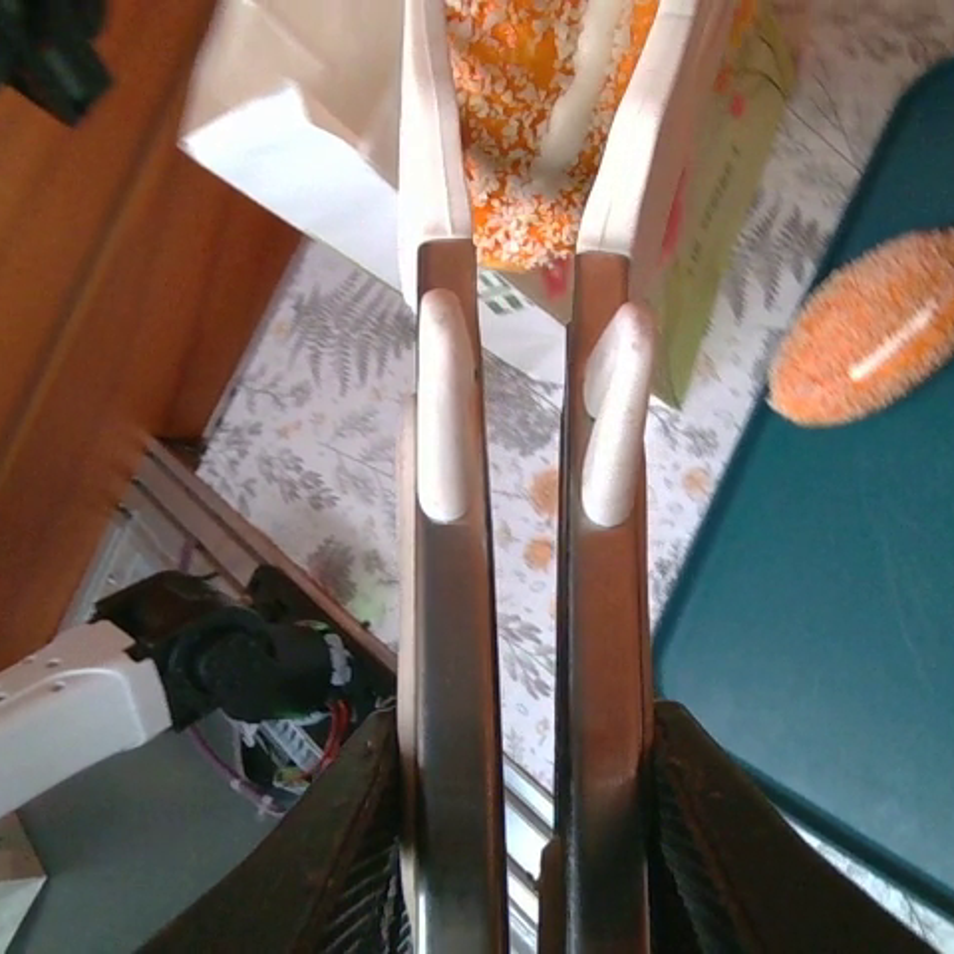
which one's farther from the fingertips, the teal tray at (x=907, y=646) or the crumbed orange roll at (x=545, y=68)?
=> teal tray
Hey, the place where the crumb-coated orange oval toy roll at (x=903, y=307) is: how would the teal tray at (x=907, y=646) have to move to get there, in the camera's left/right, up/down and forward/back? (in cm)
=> 0.9 left; 15.1 up; 1.4 back
